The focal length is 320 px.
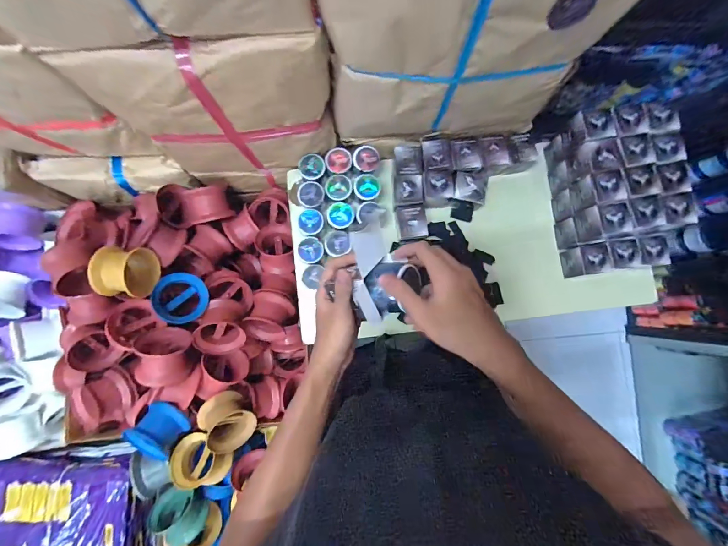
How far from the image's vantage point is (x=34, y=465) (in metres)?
0.787

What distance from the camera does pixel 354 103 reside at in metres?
0.564

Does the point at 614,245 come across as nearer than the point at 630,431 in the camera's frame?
Yes

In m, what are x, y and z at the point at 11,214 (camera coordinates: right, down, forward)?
(-0.918, -0.153, 0.840)

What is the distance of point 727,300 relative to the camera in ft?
3.723

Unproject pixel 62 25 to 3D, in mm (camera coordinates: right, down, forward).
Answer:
(-354, -290, 379)

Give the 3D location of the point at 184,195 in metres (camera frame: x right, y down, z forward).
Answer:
(-0.427, -0.185, 0.768)

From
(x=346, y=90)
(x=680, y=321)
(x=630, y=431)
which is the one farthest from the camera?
(x=630, y=431)

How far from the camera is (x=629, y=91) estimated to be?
79.8cm

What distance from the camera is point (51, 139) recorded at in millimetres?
678

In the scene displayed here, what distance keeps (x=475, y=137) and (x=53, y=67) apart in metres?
0.703

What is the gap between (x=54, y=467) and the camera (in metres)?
0.790

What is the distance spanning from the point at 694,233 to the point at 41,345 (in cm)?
218.2

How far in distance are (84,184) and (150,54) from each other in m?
0.597

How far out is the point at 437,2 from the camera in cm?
37.6

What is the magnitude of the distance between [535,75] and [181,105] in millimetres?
554

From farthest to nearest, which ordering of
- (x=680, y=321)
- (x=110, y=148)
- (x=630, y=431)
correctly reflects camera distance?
(x=630, y=431), (x=680, y=321), (x=110, y=148)

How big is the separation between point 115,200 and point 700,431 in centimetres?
211.2

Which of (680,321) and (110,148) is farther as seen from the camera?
(680,321)

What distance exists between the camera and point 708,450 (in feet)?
3.950

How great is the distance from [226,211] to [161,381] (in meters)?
0.421

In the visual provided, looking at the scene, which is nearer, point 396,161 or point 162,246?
point 396,161

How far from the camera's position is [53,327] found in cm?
86.9
